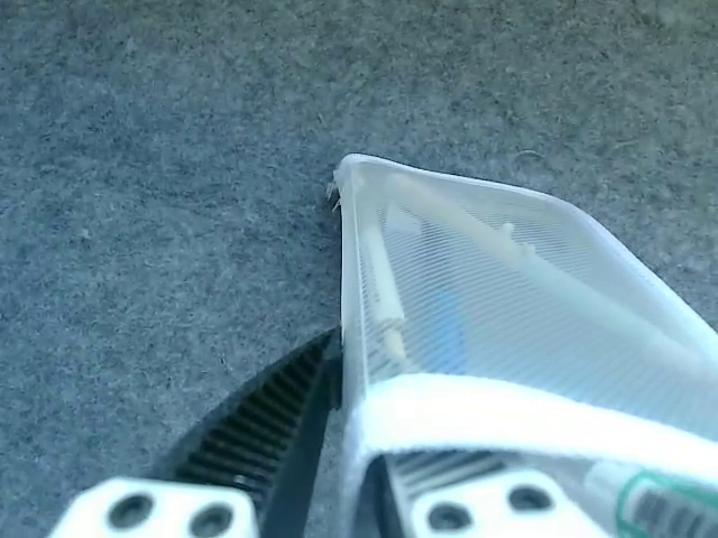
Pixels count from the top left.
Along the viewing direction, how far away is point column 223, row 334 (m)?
Approx. 0.263 m
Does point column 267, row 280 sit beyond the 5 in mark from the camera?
Yes
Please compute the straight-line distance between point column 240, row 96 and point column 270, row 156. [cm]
Approx. 3.9 cm
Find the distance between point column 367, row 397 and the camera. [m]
Approx. 0.106 m
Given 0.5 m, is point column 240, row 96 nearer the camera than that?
Yes
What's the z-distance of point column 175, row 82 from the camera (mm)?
Approx. 286 mm
